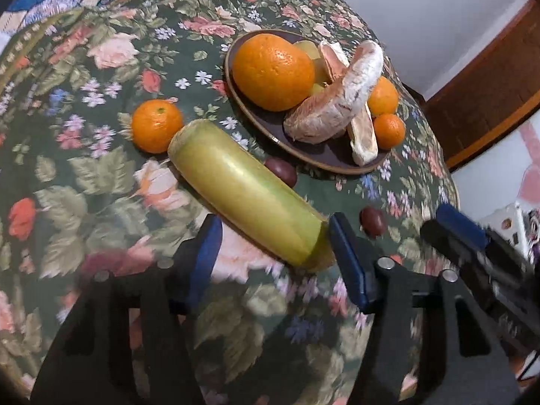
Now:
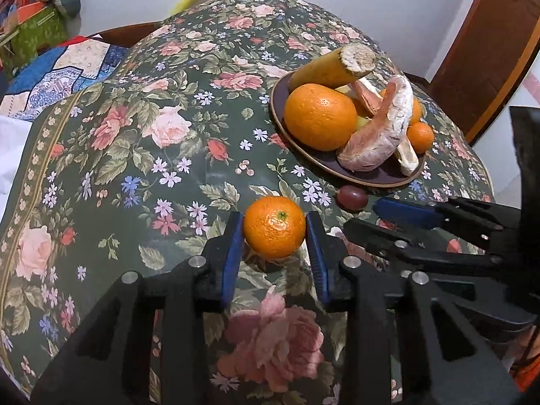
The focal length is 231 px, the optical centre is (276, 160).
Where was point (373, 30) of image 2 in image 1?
[384, 34]
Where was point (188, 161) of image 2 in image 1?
[119, 86]
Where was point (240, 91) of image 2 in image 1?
[204, 35]
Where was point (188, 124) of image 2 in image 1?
[135, 52]
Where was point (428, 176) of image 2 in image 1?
[386, 176]
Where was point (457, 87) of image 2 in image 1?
[452, 114]
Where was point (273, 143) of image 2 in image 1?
[213, 88]
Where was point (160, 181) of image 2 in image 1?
[84, 99]
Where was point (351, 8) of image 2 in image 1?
[368, 6]
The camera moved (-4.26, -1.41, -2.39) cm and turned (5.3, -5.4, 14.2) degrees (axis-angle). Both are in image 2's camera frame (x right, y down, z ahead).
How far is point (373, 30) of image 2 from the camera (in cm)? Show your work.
In image 1: (384, 34)
Lens distortion: too large to triangulate
Depth ~ 148.6 cm
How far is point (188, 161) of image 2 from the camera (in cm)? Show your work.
In image 1: (119, 86)
Lens distortion: too large to triangulate
Depth ~ 17.2 cm
